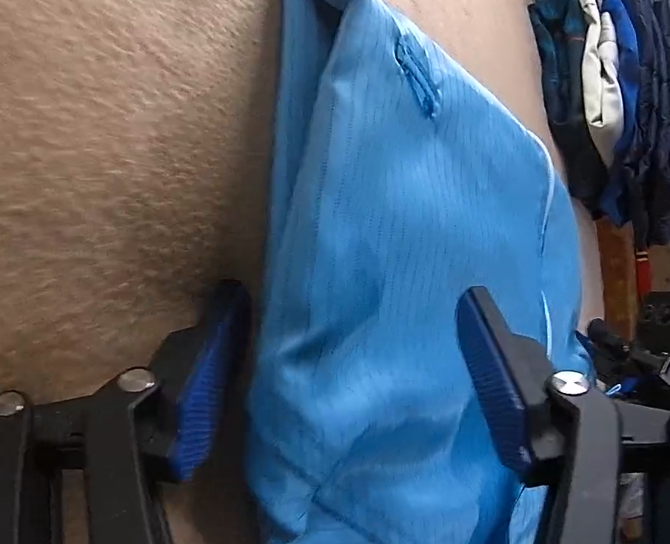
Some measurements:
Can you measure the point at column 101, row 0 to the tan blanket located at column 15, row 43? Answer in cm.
2.5
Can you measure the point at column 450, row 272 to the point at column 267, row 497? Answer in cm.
9.0
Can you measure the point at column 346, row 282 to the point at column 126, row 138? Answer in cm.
6.1
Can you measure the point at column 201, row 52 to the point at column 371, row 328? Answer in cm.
8.6
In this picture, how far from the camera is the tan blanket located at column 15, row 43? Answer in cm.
7.0
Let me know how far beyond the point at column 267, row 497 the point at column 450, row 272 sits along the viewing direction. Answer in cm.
4.7
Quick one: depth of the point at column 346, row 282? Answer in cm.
11.2
